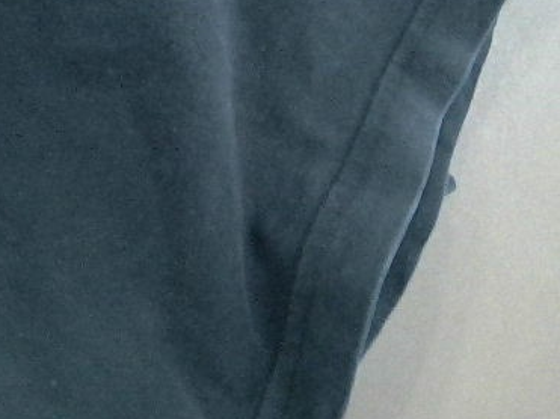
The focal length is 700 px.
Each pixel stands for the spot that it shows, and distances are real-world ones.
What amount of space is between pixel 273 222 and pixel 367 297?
31 mm

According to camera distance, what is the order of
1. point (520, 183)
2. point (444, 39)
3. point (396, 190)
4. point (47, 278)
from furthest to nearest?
point (520, 183), point (444, 39), point (396, 190), point (47, 278)

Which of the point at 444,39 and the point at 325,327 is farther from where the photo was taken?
the point at 444,39

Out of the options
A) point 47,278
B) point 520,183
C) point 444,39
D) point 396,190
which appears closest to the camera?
point 47,278

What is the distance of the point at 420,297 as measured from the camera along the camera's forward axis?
0.218 metres

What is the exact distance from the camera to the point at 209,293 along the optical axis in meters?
0.174

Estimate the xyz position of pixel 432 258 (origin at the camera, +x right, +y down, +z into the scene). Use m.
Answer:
(0.047, 0.015, 0.220)

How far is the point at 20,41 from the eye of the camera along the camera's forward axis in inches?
6.54

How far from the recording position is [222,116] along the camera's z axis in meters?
0.178

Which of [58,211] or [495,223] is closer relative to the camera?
[58,211]

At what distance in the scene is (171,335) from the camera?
17.2 cm

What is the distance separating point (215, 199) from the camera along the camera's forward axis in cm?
17.4

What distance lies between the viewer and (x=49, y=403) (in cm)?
16.1

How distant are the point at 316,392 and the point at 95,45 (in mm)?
103

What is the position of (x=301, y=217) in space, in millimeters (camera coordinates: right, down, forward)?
(5, 2, 187)

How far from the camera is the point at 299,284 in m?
0.183

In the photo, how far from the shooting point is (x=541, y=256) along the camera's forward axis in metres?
0.234

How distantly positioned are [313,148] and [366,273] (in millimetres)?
37

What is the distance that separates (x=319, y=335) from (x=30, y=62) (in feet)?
0.327

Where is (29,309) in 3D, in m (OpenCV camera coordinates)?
(-0.059, 0.024, 0.161)

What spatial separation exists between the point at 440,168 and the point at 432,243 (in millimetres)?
27

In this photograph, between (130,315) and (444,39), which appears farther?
(444,39)

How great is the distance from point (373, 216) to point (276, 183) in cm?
2.7
